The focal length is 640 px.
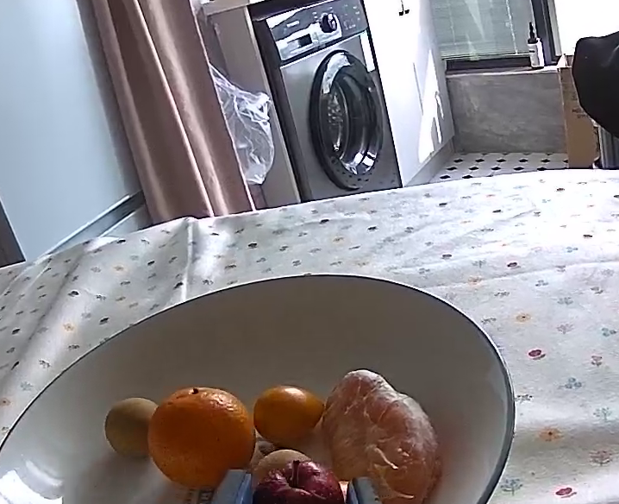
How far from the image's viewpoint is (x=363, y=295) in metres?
0.295

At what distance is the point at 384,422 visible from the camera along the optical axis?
0.736 feet

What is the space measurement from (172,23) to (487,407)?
123.5 centimetres

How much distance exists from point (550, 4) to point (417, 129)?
84.4 cm

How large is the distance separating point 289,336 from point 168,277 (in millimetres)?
178

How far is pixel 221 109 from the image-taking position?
4.480 feet

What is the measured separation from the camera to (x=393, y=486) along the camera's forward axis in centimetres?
20.2

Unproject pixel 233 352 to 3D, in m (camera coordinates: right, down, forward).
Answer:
(-0.037, 0.048, 0.306)

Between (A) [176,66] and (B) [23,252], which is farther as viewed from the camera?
(A) [176,66]

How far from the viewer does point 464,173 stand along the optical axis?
2.590 m

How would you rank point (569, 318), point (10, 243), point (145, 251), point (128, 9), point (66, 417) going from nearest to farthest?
1. point (66, 417)
2. point (569, 318)
3. point (145, 251)
4. point (10, 243)
5. point (128, 9)

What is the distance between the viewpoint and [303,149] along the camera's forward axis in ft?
5.864

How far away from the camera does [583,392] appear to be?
24.8 centimetres

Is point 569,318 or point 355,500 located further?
point 569,318

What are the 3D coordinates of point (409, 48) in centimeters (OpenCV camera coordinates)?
(38.5, -80.0, 241.3)

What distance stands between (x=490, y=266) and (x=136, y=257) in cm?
28.3

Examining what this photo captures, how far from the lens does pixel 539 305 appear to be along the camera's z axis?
1.031ft

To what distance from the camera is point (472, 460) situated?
195mm

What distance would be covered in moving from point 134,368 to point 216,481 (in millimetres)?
91

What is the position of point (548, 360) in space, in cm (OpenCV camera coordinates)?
(10.8, 4.7, 27.4)

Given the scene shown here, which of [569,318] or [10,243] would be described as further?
[10,243]

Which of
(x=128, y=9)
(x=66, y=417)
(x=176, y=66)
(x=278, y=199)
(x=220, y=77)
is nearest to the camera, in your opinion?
(x=66, y=417)

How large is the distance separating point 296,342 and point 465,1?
277.9 cm
